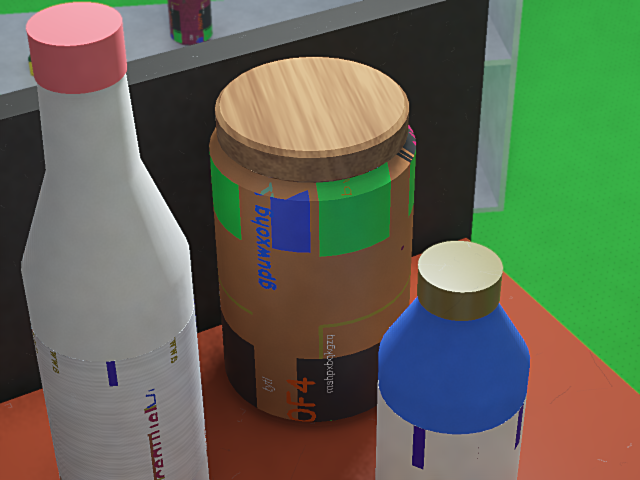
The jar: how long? The longest visible dimension of the jar is 6.4 inches.
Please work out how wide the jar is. The estimated width of the jar is 3.3 inches.
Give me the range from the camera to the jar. The camera is separated from the jar by 20.5 inches.
